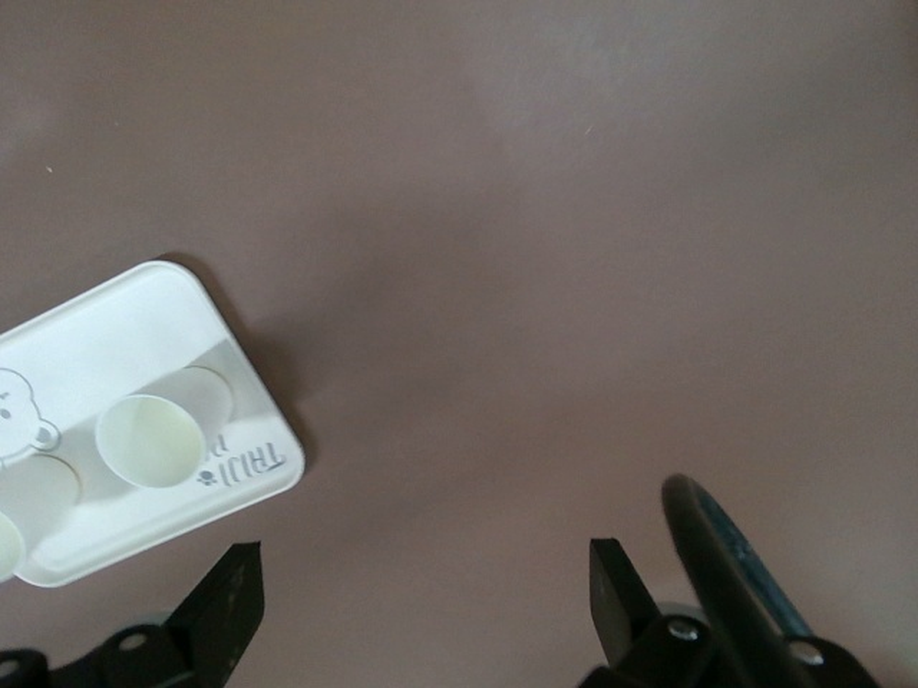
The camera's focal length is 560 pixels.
For a straight-on approach to the tray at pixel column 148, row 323, what lateral and vertical repositioning does the gripper need first, in millimeters? Digits only. Use signs: + is right and up. Answer: [-239, 45]
How much reach is still needed along the approach axis to get level with the tray, in millimeters? Digits only. Answer: 290
